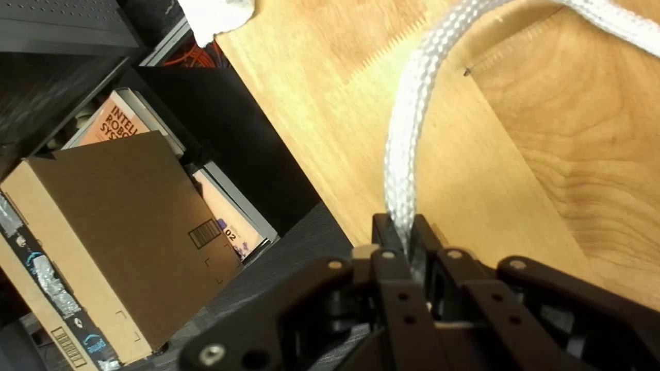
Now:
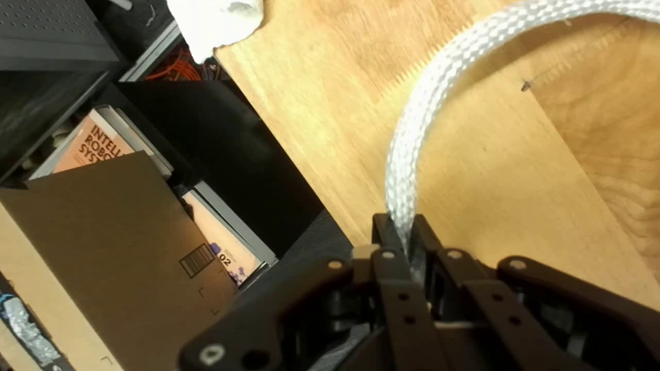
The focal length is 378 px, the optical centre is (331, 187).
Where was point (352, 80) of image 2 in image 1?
[327, 64]
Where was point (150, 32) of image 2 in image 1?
[169, 20]
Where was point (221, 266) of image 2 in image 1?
[227, 240]
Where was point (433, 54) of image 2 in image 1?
[392, 43]
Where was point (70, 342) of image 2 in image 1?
[90, 297]
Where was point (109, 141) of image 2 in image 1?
[127, 121]
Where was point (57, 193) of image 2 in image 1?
[80, 164]
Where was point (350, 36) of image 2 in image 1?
[325, 27]
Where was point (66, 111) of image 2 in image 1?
[89, 93]
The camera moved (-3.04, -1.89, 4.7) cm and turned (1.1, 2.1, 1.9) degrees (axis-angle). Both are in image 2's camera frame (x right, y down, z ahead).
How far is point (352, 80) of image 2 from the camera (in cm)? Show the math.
In image 1: (327, 64)
Lens distortion: small
Corrected for the turn = (327, 64) rotated by (-1.1, -2.1, -1.9) degrees = (309, 72)
Shift in x = 309 - 352 = -43 px
Pixels from centre = 309 - 331 = -22 px
Depth = (focal length · move right - pixels from centre · move ahead) / shift = (378 · (-3.04) - (-22) · 4.7) / (-43) = (-1149.12 - (-103.4)) / (-43) = -1045.72 / (-43) = 24.3 cm
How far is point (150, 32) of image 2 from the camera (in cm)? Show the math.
In image 1: (169, 20)
Lens distortion: small
Corrected for the turn = (169, 20) rotated by (-1.1, -2.1, -1.9) degrees = (148, 32)
Shift in x = 148 - 150 = -2 px, too small to triangulate
Depth by eye ≈ 120.4 cm
